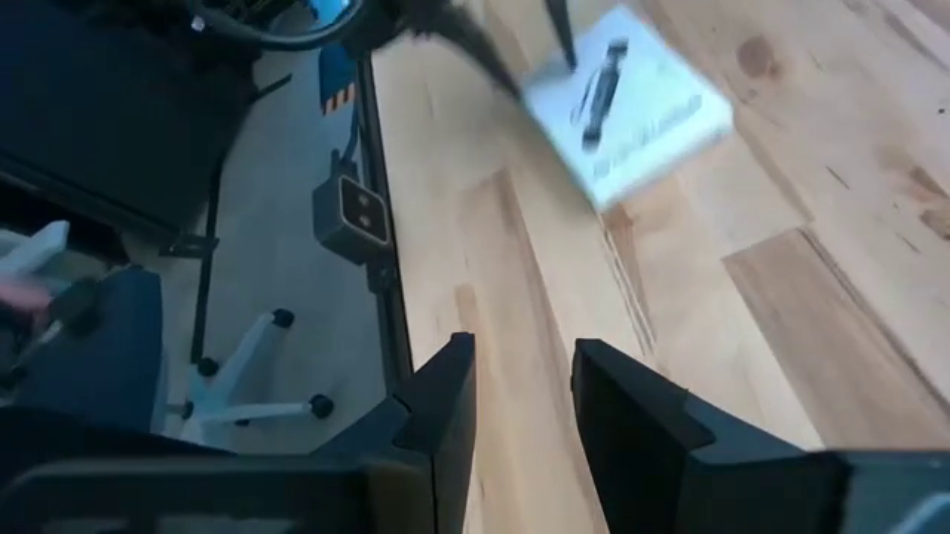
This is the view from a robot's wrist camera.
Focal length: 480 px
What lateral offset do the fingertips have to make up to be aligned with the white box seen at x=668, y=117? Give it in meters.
I'd say 0.089 m right.
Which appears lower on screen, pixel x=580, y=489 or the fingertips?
Pixel x=580, y=489 is lower in the camera image.
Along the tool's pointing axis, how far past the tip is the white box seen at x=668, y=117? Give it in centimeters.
Approximately 17.7 cm.
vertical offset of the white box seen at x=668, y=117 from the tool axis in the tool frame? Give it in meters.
You'd move 0.041 m up.
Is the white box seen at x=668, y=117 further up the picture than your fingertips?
Yes.
